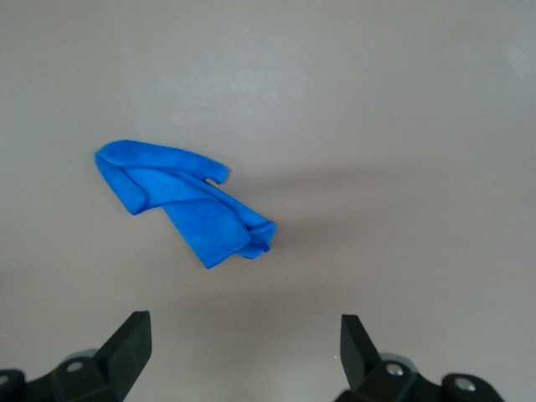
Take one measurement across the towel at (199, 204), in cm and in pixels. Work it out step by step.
Real size ≈ 27.2 cm
Opposite edges: (112, 142), (264, 251)
Apparent size = sqrt((264 - 112)^2 + (251 - 142)^2) = 187 px
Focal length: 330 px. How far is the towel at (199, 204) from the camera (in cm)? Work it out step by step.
Depth = focal length * real size / apparent size = 330 * 27.2 / 187 = 48.0 cm
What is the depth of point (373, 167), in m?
0.495
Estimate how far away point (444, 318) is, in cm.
55.7
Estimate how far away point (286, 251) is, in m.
0.522
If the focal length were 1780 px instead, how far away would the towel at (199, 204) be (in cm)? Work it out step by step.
Depth = focal length * real size / apparent size = 1780 * 27.2 / 187 = 258.9 cm
